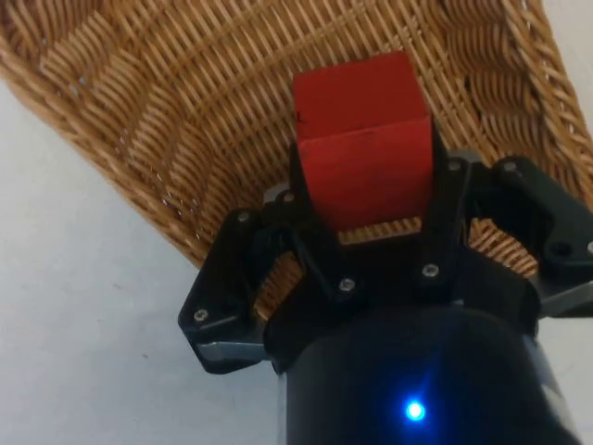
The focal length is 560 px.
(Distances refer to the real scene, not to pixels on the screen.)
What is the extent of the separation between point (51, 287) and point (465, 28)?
0.966 ft

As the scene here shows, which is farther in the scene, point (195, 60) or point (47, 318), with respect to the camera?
point (47, 318)

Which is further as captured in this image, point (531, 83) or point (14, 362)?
point (14, 362)

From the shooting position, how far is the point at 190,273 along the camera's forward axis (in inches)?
14.64

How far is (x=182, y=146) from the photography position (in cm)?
28.8

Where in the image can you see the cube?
(362,149)

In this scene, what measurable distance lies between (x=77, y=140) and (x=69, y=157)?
0.080 meters

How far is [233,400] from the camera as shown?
0.453 metres

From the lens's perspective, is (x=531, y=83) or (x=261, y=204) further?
(x=261, y=204)

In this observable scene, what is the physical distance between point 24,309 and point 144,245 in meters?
0.102

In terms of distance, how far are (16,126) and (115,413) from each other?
25.3cm

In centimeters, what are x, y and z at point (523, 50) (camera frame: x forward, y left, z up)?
(23.1, -9.2, 7.4)

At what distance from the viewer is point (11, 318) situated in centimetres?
38.8

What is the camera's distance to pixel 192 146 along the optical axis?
0.294 metres

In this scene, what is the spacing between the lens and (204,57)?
0.278 metres

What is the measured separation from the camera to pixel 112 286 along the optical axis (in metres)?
0.376

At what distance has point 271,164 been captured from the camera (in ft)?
1.031

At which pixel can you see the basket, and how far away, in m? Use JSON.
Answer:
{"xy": [167, 111], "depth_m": 0.284}

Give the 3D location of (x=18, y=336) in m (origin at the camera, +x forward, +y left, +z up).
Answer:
(0.399, 0.196, -0.073)
